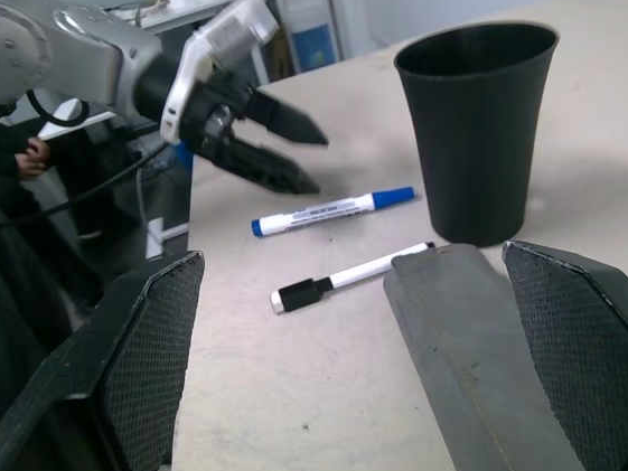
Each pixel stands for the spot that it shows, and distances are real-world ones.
Query: Find the distance between the point at [583, 217] and the point at [157, 293].
Result: 29 centimetres
Query: If I'm looking through this camera, how far away is the point at [157, 293]?
Result: 7 centimetres
Query: Give the depth of the point at [499, 220] relative to the camera.
Result: 28 centimetres
Query: Is the point at [392, 398] nearer than 8.8 centimetres to the camera or not? Answer yes or no.
Result: No
Query: What's the 3D distance the point at [392, 398] to the point at [16, 86]?
Result: 30 centimetres
Query: please estimate depth for the point at [237, 106]
Result: 32 centimetres
